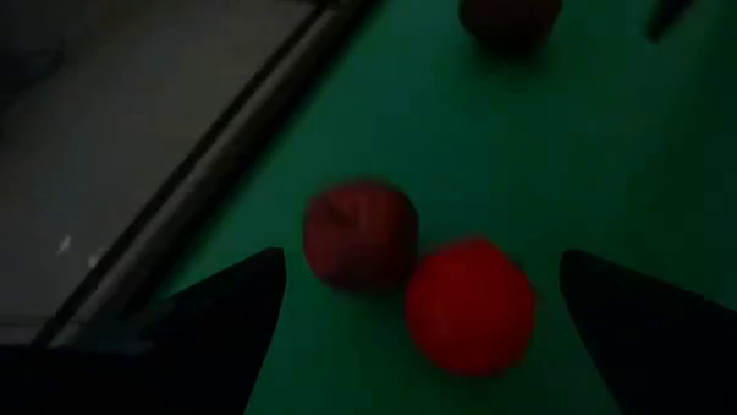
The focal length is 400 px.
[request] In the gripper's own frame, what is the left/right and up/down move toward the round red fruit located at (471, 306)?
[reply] 2.5 centimeters to the right and 5.3 centimeters down
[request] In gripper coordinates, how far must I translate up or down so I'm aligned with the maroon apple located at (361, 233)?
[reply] 2.8 centimeters down
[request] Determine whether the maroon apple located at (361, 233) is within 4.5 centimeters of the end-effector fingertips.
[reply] No
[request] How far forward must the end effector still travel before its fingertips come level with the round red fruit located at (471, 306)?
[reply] Around 5.9 centimeters
